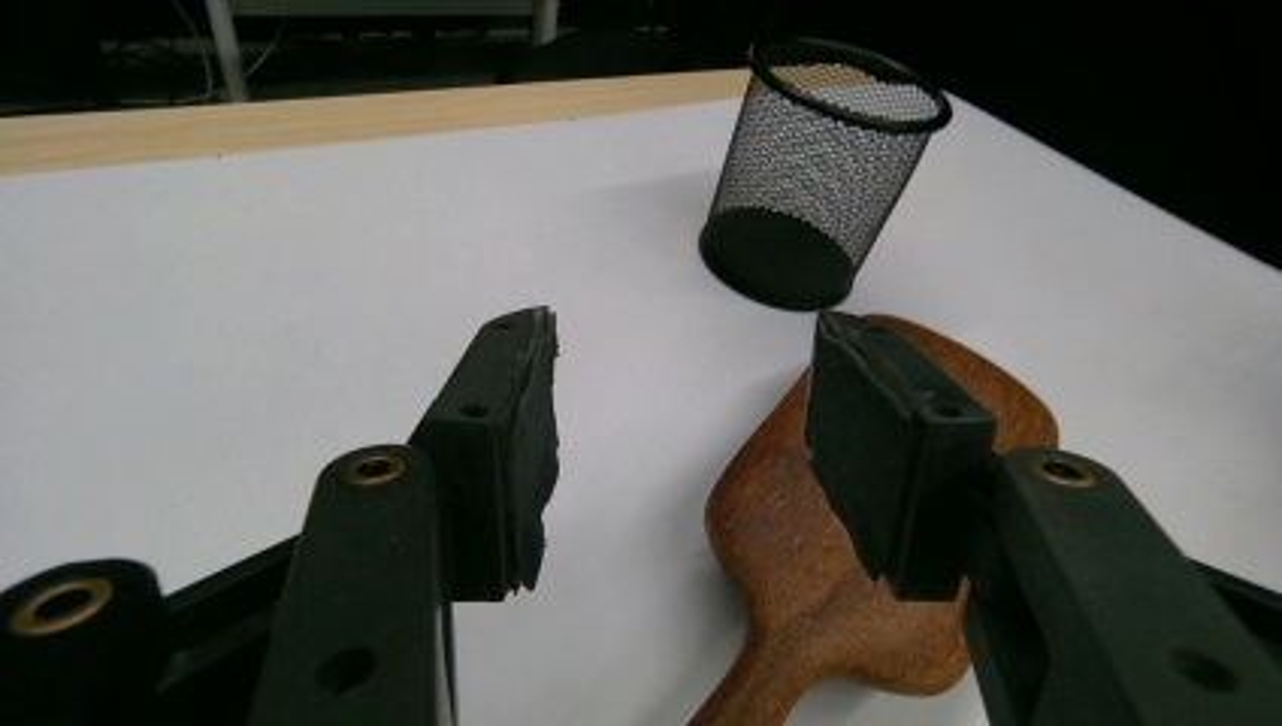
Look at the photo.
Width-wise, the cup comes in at 8 centimetres.
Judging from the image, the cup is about 12 centimetres long.
